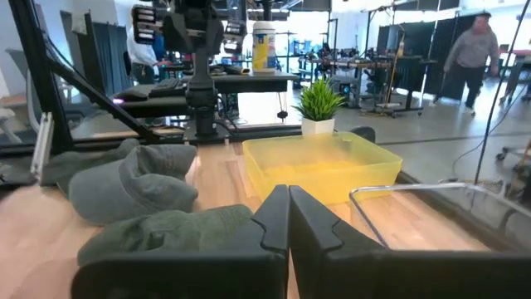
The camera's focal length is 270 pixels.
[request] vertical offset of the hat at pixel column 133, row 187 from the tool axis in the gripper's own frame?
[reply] It's 13.2 centimetres down.
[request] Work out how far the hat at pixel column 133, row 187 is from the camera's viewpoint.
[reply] Roughly 39.3 centimetres.
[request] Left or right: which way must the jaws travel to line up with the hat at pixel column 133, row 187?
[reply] From what I can see, left.
